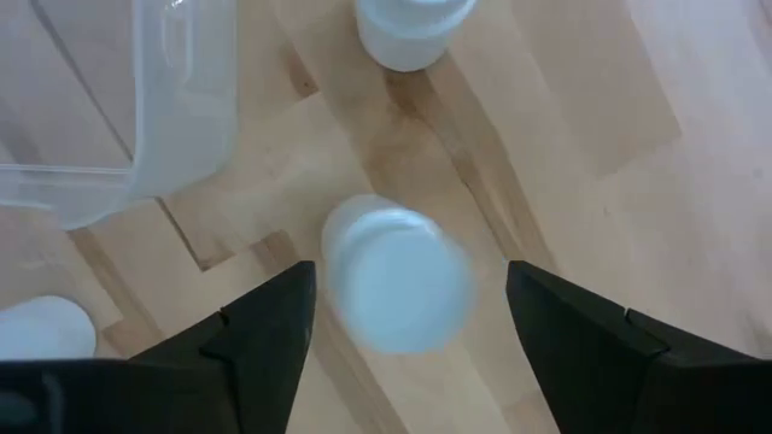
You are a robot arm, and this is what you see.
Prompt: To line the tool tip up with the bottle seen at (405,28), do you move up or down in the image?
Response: up

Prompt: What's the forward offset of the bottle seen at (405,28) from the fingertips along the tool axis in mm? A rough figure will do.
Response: 37 millimeters

